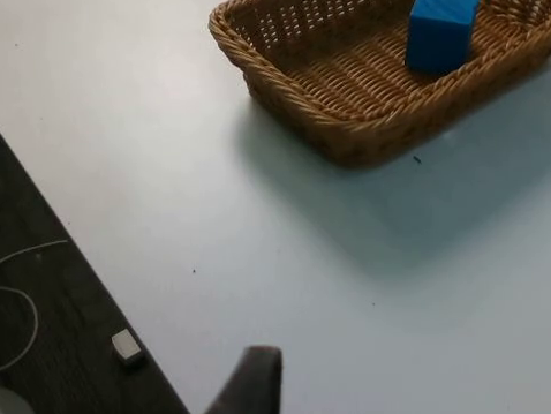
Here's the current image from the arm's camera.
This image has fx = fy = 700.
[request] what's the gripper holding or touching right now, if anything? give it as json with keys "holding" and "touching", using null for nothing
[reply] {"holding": null, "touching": null}
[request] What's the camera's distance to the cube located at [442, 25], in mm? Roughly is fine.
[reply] 565 mm
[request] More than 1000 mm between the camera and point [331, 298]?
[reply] no
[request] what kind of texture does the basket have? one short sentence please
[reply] it has a woven, wicker-like texture with a braided-looking rim.
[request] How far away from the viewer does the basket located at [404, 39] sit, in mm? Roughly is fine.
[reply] 638 mm
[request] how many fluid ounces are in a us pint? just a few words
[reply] 16 us fluid ounces
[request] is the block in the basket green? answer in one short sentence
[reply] no, the block in the basket is blue.
